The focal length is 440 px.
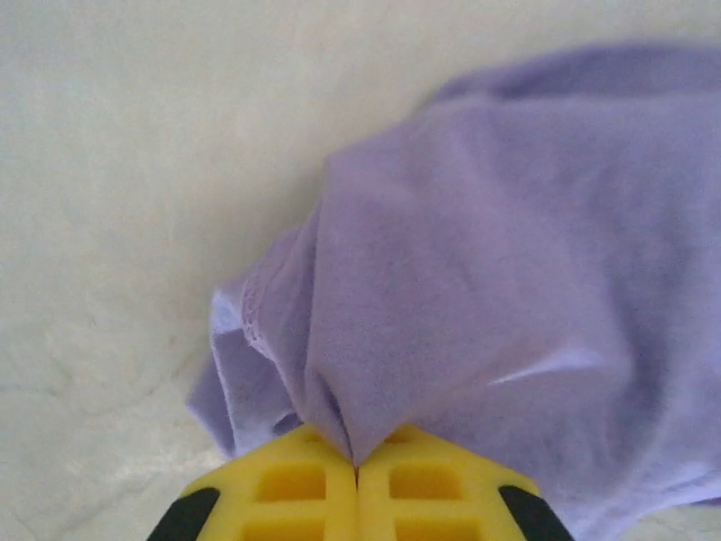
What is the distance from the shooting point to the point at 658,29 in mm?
190

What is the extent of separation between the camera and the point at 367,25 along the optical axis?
0.157 meters

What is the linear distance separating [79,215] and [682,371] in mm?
199

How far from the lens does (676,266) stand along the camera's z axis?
0.476 feet

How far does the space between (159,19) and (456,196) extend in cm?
11.0

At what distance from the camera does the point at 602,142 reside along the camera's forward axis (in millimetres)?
151

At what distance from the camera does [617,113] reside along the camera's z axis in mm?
155

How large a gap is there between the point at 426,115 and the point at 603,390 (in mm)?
106

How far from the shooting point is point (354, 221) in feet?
0.384

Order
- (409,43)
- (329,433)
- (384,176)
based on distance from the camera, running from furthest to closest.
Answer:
1. (409,43)
2. (384,176)
3. (329,433)

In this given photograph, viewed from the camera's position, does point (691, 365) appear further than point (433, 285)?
Yes

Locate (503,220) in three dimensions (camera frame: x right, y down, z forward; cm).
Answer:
(4.5, -1.6, 13.3)

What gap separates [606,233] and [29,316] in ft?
0.621

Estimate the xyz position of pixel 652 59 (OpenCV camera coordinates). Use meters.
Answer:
(0.117, -0.083, 0.171)

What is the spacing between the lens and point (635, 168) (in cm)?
15.0

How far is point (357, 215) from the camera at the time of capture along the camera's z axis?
0.388 ft

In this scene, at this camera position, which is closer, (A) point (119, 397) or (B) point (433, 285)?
(B) point (433, 285)
